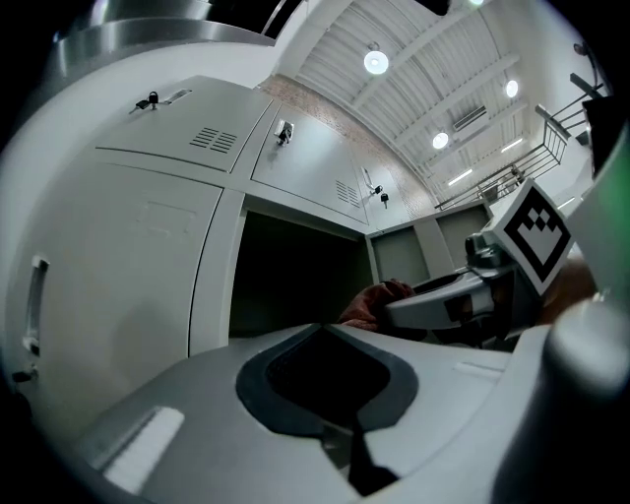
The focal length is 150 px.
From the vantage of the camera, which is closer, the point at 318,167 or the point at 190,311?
the point at 190,311

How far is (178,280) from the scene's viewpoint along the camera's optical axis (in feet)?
0.367

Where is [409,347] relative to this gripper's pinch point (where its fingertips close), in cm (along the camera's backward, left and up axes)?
(5.4, -3.6, 0.7)

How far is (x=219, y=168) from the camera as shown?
6.85 inches

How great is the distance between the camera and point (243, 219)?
195 mm

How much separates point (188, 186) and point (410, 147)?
14.598 feet

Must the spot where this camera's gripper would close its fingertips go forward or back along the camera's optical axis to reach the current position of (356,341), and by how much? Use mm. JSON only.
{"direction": "back", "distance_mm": 35}

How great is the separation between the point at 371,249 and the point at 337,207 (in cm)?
11.2

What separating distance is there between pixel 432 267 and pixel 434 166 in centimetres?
498.5

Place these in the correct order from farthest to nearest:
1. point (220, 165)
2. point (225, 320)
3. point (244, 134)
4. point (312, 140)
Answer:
point (312, 140)
point (244, 134)
point (220, 165)
point (225, 320)

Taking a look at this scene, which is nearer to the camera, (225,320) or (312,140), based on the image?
(225,320)

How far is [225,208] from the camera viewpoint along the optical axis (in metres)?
0.164

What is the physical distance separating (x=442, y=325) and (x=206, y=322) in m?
0.206

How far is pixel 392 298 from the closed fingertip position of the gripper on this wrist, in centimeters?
8.1

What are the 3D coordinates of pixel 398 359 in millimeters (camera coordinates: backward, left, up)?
(-48, -33, -45)

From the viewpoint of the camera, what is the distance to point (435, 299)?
0.308 ft

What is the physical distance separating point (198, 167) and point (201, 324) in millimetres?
196

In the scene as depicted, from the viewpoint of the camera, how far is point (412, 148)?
2.887 meters

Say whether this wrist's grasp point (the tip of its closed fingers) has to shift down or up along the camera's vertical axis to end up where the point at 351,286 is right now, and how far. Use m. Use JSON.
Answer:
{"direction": "down", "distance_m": 0.026}

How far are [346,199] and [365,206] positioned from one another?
0.236 ft

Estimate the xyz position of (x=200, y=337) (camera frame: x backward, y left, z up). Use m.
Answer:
(-0.106, 0.108, -0.081)

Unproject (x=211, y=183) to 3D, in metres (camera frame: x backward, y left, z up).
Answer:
(-0.161, 0.138, 0.087)

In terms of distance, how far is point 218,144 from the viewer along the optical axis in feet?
0.606

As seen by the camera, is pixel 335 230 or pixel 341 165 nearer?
pixel 335 230

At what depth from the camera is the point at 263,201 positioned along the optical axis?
0.664 feet

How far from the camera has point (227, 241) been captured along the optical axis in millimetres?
154

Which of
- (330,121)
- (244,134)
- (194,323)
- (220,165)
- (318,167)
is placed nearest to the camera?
(194,323)
